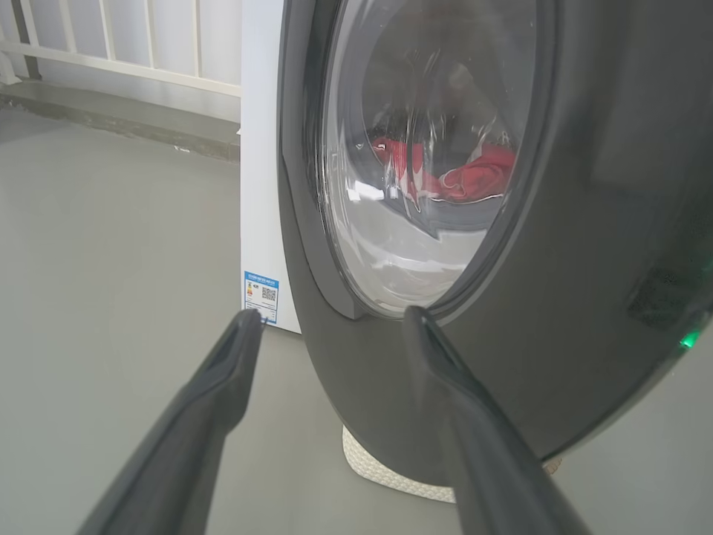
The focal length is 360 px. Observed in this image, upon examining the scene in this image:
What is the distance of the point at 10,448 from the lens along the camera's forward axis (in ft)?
1.412

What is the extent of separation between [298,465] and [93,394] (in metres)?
0.337

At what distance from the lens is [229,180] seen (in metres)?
1.182

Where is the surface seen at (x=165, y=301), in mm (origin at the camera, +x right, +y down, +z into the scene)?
(-387, 69, 707)

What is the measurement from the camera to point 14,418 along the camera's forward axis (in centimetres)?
46.1

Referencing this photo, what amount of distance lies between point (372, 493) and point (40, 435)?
0.478 metres

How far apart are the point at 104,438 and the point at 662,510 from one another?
2.990ft

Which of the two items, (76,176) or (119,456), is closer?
(119,456)

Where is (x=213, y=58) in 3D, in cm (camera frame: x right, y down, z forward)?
(-45.9, -67.3, 115.6)

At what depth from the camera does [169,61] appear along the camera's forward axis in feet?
3.900

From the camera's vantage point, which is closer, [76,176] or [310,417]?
[310,417]

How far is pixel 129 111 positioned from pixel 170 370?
1.086m

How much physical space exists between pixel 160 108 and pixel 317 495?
54.97 inches

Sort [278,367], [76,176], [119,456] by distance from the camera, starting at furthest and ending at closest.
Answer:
[76,176] → [278,367] → [119,456]

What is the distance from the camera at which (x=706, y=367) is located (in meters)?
0.996

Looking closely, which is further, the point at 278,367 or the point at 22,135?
the point at 22,135

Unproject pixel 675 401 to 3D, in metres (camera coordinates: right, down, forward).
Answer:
(0.741, 0.312, 0.848)

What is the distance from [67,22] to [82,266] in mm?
975

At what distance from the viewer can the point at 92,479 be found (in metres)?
0.432

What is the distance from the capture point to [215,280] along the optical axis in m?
0.790

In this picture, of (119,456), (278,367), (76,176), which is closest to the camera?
(119,456)

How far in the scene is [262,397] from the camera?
59.2 centimetres

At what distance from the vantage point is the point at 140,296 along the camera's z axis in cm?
70.1
